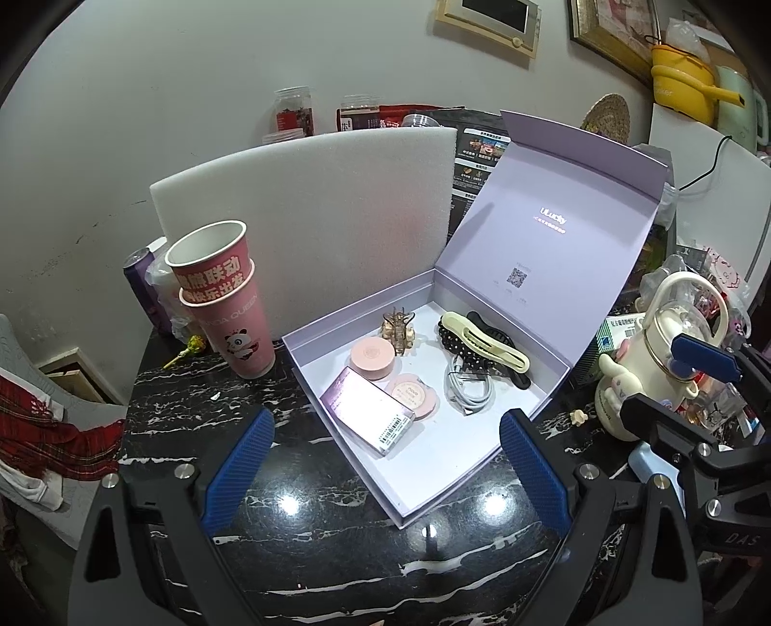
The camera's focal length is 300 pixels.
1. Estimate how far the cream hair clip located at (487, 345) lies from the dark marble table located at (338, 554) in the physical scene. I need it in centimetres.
26.1 centimetres.
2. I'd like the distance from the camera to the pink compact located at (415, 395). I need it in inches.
11.9 inches.
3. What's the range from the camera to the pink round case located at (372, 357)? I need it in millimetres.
328 millimetres.
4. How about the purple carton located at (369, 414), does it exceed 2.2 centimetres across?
Yes.
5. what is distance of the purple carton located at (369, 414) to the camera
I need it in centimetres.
28.1 centimetres.
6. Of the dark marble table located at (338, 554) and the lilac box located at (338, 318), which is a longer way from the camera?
The lilac box.
